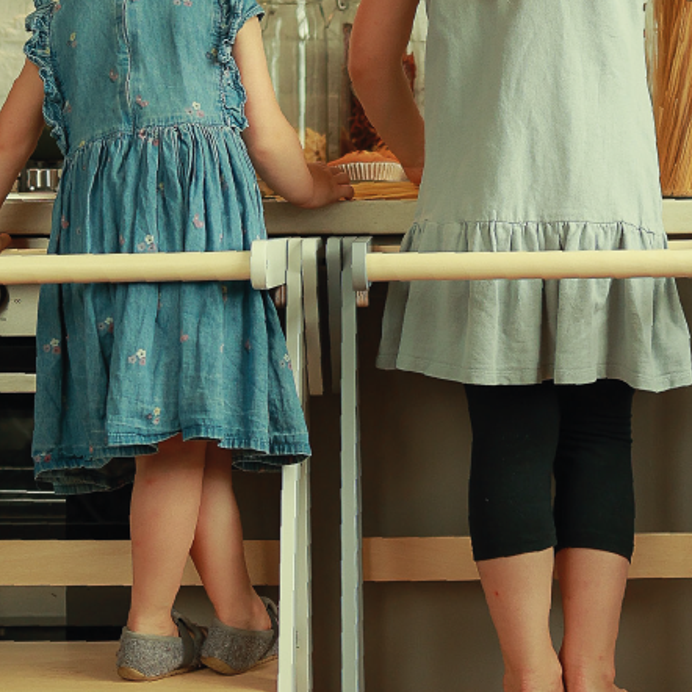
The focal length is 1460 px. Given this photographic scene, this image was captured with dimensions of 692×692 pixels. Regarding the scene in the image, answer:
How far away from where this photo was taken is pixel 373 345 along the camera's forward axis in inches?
65.3

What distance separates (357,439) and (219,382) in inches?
7.1

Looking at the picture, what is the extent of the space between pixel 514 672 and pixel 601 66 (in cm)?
61

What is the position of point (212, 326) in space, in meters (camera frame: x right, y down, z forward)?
(-0.13, -0.02, 1.43)

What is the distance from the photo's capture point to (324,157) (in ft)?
6.60

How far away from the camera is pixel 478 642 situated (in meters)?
1.67

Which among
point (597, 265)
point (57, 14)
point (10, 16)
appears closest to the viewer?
point (597, 265)

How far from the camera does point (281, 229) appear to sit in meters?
1.63

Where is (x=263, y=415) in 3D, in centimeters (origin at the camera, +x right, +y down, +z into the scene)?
(-8, 7, 143)

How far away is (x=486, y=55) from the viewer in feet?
4.68

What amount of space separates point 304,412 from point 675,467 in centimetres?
43

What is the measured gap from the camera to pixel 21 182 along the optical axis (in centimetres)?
189

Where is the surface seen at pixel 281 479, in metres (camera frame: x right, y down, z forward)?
(-0.07, 0.15, 1.62)

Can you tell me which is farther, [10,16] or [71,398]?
[10,16]

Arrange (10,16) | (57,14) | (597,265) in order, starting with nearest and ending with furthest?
(597,265) < (57,14) < (10,16)

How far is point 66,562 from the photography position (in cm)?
162

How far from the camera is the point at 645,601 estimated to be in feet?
5.46

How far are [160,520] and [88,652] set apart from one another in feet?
0.70

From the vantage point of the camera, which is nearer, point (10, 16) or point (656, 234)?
point (656, 234)

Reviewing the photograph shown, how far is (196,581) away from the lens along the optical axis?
1.69 m

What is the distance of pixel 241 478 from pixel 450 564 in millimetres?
259

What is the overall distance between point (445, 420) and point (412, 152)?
30 centimetres

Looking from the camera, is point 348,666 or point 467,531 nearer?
point 348,666
